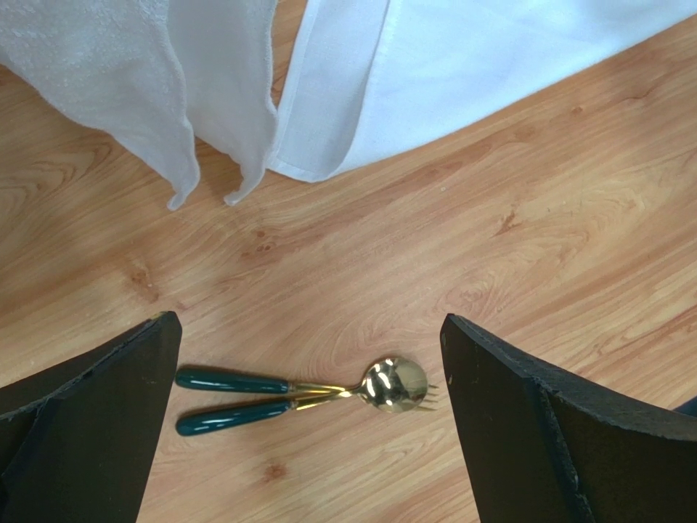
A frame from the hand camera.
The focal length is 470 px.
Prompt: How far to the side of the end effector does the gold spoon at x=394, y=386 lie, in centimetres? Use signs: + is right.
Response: +6.3

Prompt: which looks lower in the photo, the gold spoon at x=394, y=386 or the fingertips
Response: the gold spoon at x=394, y=386

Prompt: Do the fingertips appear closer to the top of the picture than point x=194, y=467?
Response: yes

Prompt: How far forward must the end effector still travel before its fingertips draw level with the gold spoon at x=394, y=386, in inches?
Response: 3.1

